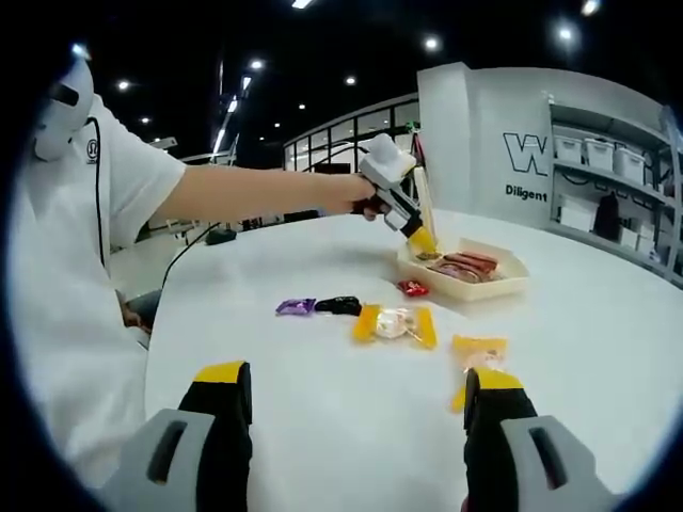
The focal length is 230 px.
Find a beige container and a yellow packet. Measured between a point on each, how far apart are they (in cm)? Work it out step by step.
Beige container: at (513, 272), depth ~ 28.8 cm
Yellow packet: at (380, 322), depth ~ 19.4 cm
Difference in the image plane ~ 23.2 cm
Depth difference = 28.8 - 19.4 = 9.4 cm
Distance = sqrt(difference in the image plane**2 + depth difference**2) = sqrt(23.2**2 + 9.4**2) = 25.0 cm
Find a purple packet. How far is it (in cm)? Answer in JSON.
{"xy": [295, 306], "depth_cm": 23.8}
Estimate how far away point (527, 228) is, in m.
0.710
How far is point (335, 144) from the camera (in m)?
4.022
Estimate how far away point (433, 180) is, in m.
2.472
